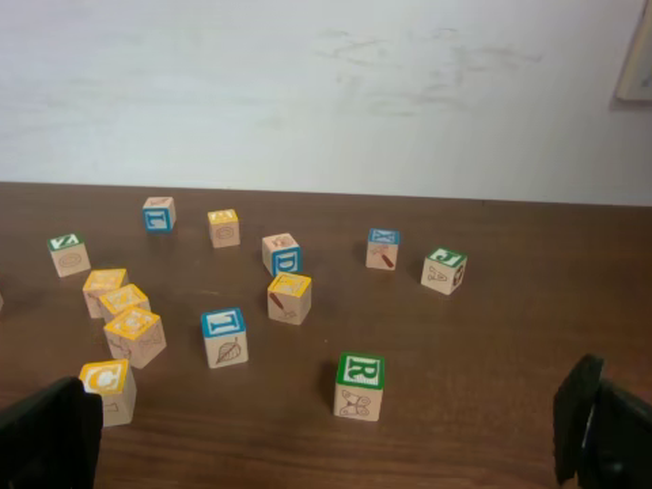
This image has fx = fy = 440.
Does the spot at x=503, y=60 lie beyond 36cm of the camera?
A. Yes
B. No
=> A. Yes
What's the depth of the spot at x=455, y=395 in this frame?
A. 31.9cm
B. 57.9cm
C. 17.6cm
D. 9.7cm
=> A. 31.9cm
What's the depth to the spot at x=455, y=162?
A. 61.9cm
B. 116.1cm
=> A. 61.9cm
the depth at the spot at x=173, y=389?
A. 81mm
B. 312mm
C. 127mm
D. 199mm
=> B. 312mm
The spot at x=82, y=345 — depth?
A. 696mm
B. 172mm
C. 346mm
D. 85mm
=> C. 346mm
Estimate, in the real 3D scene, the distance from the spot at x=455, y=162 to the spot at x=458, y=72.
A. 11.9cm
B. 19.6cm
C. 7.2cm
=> A. 11.9cm
